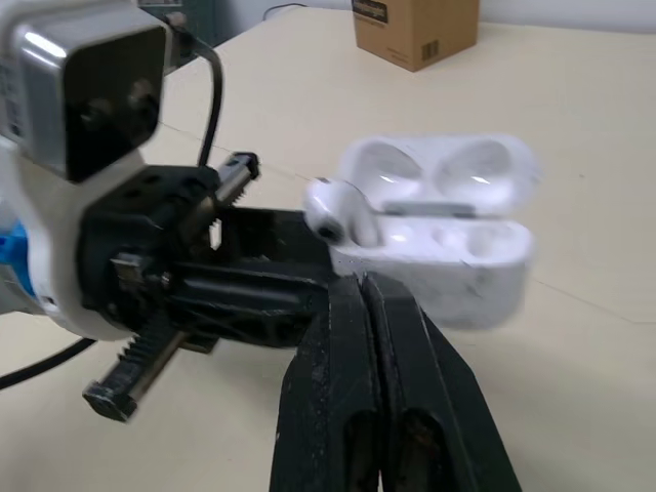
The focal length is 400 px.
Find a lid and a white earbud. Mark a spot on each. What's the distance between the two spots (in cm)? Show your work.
Lid: pixel (434, 174), depth ≈ 11.9 cm
White earbud: pixel (340, 215), depth ≈ 10.3 cm
Difference across the image ≈ 3.1 cm
Depth difference = 11.9 - 10.3 = 1.6 cm
Straight-line distance = √(difference across the image² + depth difference²) = √(3.1² + 1.6²) = 3.5 cm
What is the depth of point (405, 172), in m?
0.124
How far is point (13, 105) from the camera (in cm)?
10.3
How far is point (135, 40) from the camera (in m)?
0.111
